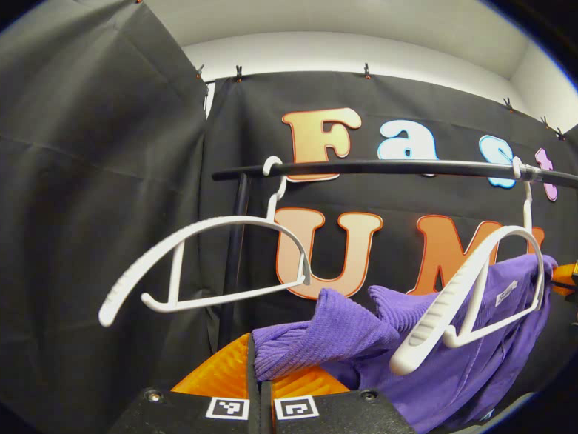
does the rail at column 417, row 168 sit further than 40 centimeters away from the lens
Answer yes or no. No
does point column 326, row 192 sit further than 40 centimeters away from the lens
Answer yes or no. Yes
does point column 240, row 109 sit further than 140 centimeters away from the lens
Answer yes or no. No
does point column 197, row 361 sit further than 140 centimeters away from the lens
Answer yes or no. No
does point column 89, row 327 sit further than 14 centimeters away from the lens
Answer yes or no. Yes
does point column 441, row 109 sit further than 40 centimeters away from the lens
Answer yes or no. Yes
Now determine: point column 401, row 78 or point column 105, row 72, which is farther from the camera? Point column 401, row 78
